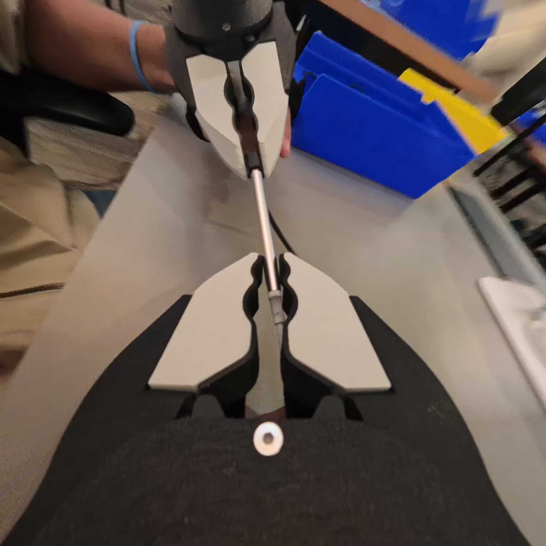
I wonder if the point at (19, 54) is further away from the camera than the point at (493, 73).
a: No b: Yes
a: No

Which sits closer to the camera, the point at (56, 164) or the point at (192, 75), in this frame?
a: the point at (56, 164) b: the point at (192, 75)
b: the point at (192, 75)

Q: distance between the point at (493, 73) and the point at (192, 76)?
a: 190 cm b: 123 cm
b: 123 cm

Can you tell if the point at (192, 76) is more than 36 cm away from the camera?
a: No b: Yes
a: No

